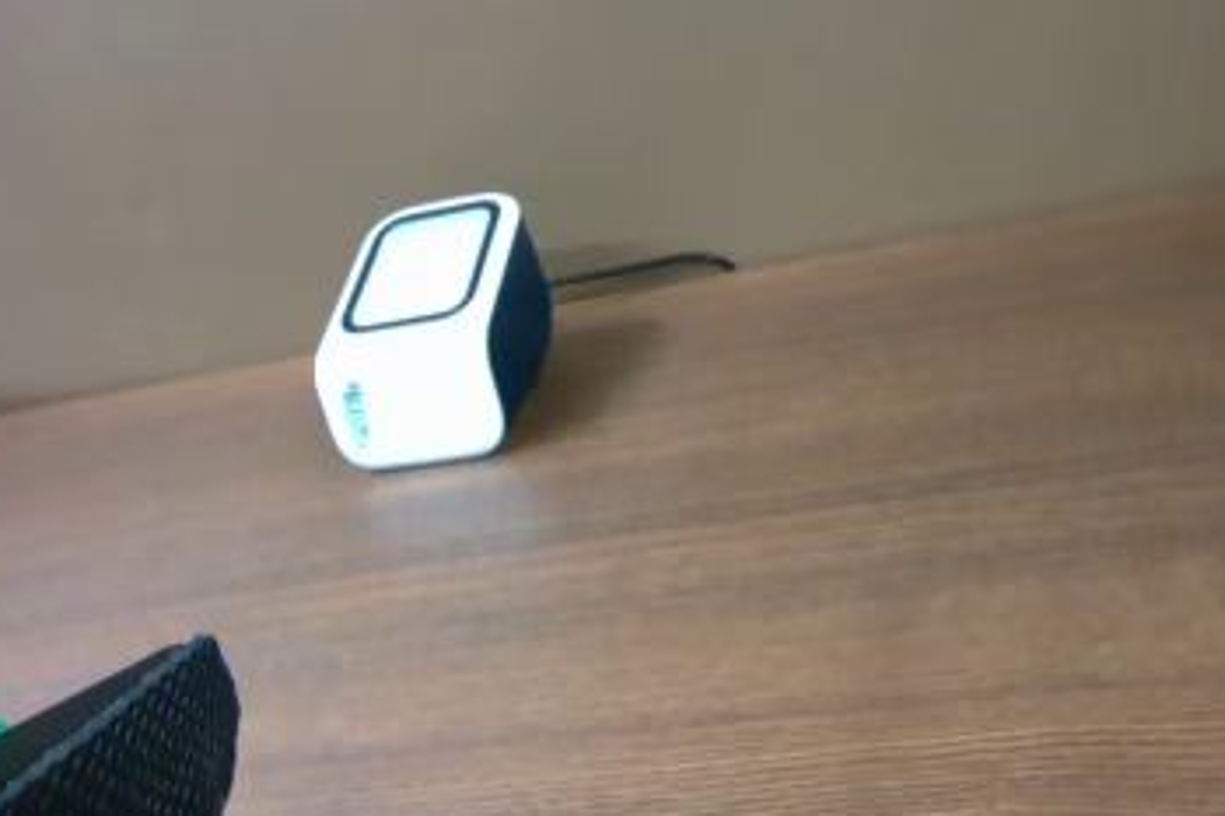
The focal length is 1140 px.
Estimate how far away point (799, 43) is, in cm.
58.7
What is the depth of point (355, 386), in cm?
51.7
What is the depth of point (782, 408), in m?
0.500
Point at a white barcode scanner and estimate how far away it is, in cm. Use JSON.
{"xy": [435, 337], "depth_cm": 51.1}
